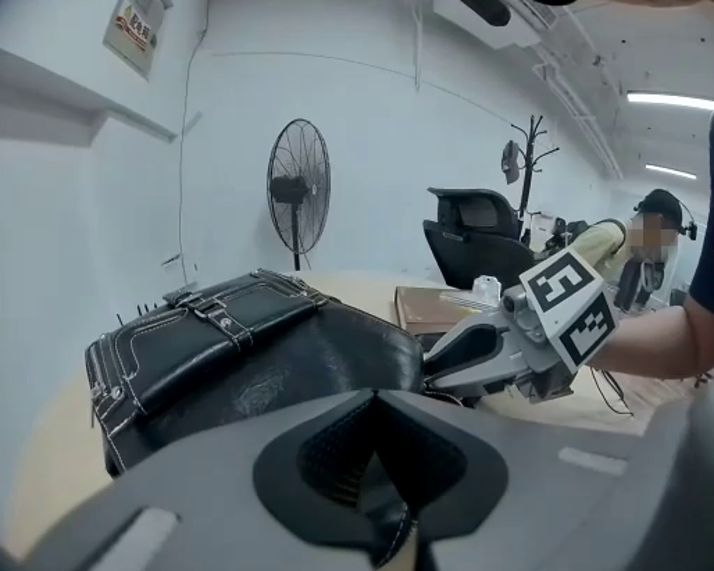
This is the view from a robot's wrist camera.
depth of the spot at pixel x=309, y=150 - 1065 mm.
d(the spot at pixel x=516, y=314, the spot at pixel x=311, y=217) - 1260 mm.
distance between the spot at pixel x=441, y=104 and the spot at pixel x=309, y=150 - 1382 mm.
